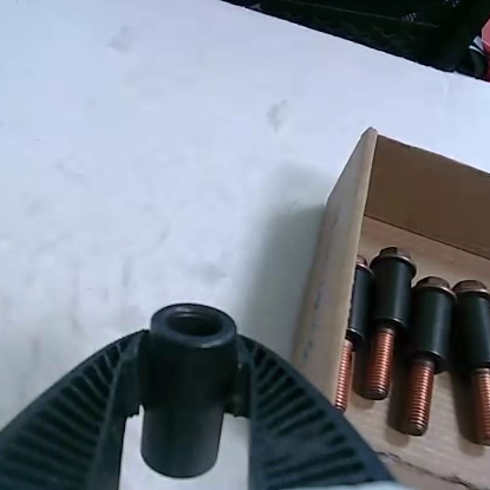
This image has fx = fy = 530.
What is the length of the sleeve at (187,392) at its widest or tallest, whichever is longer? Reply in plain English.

close to 4.3 centimetres

